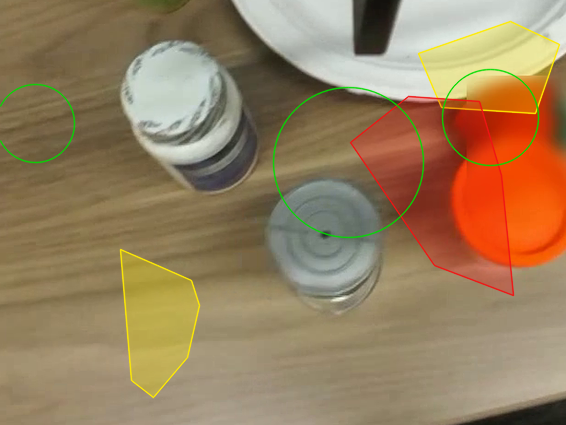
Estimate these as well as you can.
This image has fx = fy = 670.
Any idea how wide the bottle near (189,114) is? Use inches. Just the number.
1.8
